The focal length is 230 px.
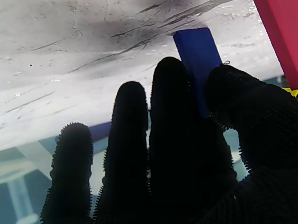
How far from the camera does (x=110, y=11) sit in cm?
7.2

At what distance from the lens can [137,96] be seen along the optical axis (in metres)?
0.12

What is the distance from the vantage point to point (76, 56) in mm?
99

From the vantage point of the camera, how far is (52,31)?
7.3cm

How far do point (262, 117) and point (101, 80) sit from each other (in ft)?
0.35

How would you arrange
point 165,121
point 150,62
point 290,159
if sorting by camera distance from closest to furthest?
1. point 290,159
2. point 165,121
3. point 150,62

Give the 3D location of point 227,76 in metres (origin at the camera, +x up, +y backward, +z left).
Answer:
(0.014, -0.084, -0.030)

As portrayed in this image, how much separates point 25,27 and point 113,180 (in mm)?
74

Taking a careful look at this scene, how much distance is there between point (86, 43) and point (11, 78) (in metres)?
0.04

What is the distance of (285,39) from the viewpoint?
0.205 ft

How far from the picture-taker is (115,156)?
0.384 feet

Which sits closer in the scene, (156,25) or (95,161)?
(156,25)

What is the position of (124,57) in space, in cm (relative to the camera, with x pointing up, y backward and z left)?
(2.8, -11.7, 1.2)

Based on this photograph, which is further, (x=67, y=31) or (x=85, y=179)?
(x=85, y=179)

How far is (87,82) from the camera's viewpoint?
145mm

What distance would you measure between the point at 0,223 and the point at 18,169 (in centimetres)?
9.7

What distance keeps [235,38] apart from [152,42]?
0.06m

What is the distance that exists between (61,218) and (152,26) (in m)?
0.10

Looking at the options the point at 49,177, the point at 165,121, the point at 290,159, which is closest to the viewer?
the point at 290,159

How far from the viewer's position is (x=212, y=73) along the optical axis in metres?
0.09

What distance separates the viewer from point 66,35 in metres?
0.08

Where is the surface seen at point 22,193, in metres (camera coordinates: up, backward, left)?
(-0.159, -0.493, 0.244)
